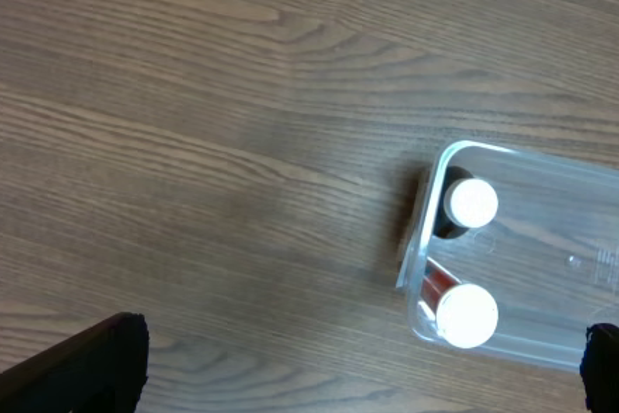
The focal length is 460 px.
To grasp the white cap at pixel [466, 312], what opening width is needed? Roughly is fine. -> 3 cm
